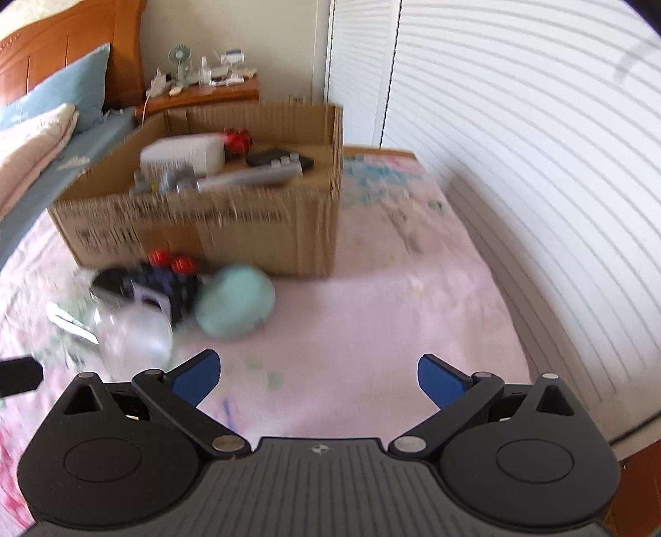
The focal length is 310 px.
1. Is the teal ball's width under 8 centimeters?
Yes.
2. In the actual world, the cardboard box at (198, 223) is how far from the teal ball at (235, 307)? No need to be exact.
~6 centimeters
